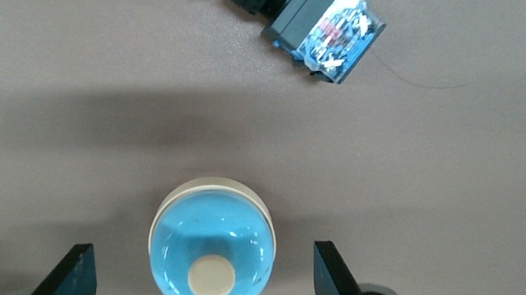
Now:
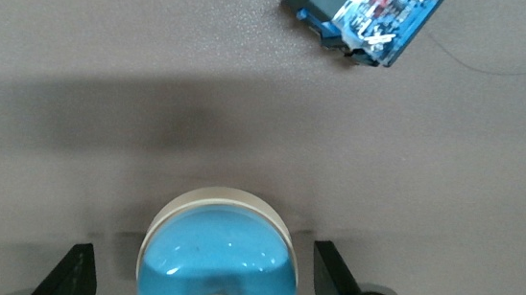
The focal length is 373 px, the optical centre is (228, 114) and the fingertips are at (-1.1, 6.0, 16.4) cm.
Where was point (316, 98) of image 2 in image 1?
[289, 106]
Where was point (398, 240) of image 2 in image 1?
[356, 219]
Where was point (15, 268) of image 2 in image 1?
[50, 243]
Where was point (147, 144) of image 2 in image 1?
[157, 143]
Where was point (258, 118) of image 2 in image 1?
[244, 122]
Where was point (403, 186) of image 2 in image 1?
[359, 176]
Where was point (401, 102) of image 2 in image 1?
[356, 109]
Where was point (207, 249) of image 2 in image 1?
[205, 222]
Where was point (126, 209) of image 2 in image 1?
[140, 194]
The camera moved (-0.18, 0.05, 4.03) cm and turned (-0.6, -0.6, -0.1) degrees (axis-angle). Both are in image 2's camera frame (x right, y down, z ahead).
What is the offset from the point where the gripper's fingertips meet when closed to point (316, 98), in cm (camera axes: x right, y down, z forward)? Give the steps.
Same point in image 1: (289, 106)
Lens distortion: small
With the camera's turn undone = (289, 106) rotated by (0.6, 0.6, 0.1) degrees = (293, 102)
Disparity in x = 293 - 316 = -23 px
Pixels from centre = 293 - 228 = 65 px
Depth = (focal length * move right - pixels from centre * move ahead) / disparity = (373 * (-0.18) - 65 * 4.03) / (-23) = (-67.14 - 261.95) / (-23) = -329.09 / (-23) = 14.3 cm
Right of the camera = (x - centre x) * depth / focal length = (316 - 228) * 14.3 / 373 = 3.4 cm
Down from the camera = (y - centre y) * depth / focal length = (98 - 114) * 14.3 / 373 = -0.6 cm
Offset = (right, down, depth) - fingertips = (3.4, -0.6, 14.3) - (-1.1, 6.0, 16.4) = (4.5, -6.6, -2.1) cm
Between the fingers? no
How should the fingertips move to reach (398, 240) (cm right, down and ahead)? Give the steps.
Same point in image 1: (356, 219)
Lens distortion: small
With the camera's turn undone = (356, 219) rotated by (0.6, 0.6, 0.1) degrees = (360, 215)
Disparity in x = 360 - 398 = -38 px
Pixels from centre = 360 - 228 = 132 px
Depth = (focal length * move right - pixels from centre * move ahead) / disparity = (373 * (-0.18) - 132 * 4.03) / (-38) = (-67.14 - 531.96) / (-38) = -599.1 / (-38) = 15.8 cm
Right of the camera = (x - centre x) * depth / focal length = (398 - 228) * 15.8 / 373 = 7.2 cm
Down from the camera = (y - centre y) * depth / focal length = (240 - 114) * 15.8 / 373 = 5.3 cm
Offset = (right, down, depth) - fingertips = (7.2, 5.3, 15.8) - (-1.1, 6.0, 16.4) = (8.3, -0.7, -0.6) cm
Between the fingers? no
